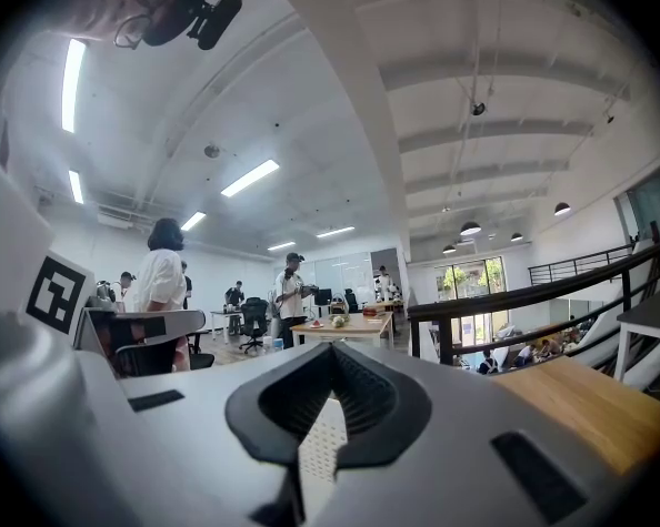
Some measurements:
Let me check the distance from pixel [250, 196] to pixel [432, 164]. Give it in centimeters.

449.9 cm.

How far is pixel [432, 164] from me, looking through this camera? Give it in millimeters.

3177 mm.

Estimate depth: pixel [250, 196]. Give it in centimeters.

393.7 cm.

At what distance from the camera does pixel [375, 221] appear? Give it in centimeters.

546.3 cm.

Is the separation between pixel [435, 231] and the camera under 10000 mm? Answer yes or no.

Yes.

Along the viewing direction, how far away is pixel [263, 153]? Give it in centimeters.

263.7 cm.

